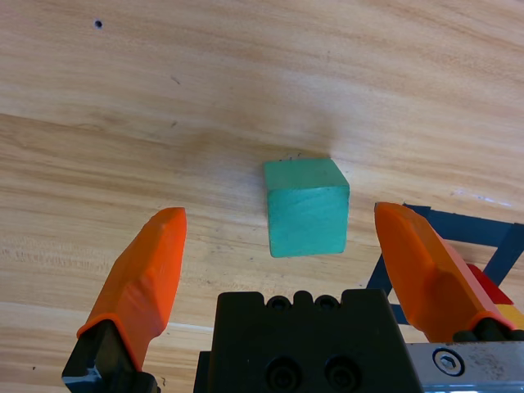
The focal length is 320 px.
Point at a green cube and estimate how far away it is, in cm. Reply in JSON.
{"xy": [308, 190], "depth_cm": 15.6}
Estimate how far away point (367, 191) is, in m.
0.20
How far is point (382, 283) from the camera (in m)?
0.24
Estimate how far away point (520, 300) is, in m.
0.25
